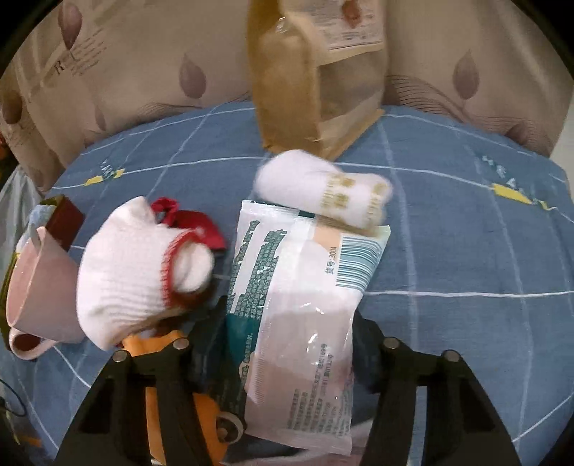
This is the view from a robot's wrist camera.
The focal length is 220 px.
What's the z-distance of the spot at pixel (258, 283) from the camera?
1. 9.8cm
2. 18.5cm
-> 1
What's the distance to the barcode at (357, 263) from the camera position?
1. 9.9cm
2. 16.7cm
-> 1
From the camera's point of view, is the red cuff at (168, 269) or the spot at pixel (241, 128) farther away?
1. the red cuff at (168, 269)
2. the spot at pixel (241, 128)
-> 2
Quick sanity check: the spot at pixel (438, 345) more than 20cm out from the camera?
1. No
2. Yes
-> 1
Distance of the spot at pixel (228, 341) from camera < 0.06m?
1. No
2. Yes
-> 1
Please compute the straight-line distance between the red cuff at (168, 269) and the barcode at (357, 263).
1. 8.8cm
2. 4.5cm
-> 1
